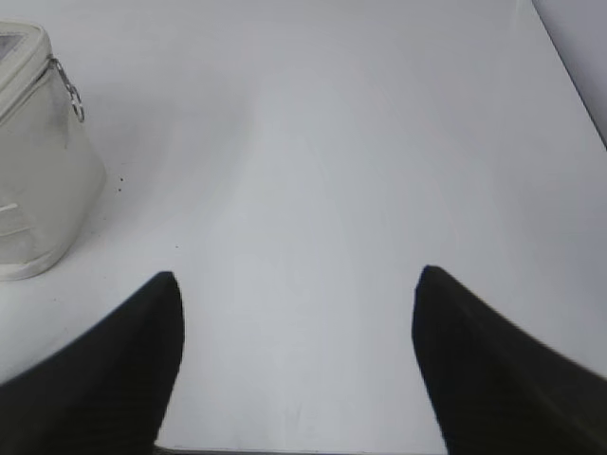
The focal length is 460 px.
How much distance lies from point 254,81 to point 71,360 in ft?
1.491

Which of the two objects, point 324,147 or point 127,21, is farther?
point 127,21

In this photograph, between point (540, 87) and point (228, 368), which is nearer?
point (228, 368)

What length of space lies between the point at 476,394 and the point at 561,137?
428 mm

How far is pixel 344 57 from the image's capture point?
525 mm

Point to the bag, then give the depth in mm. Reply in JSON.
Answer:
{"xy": [38, 161], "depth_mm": 333}

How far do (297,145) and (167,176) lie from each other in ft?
0.406

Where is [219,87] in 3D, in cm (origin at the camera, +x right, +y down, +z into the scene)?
(-9.2, -13.1, 49.7)

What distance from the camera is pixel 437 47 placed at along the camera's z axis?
532mm

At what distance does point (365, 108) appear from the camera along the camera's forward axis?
1.555ft

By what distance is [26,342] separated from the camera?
0.337 meters

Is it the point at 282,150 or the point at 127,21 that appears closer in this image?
the point at 282,150

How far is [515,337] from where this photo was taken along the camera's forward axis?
8.5 cm

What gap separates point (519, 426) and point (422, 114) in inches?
16.76

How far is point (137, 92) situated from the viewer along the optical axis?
0.495 m

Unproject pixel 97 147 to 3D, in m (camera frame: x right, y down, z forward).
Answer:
(-0.200, -0.061, 0.450)

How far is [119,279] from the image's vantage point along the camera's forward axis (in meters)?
0.364

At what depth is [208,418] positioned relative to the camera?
0.302 meters
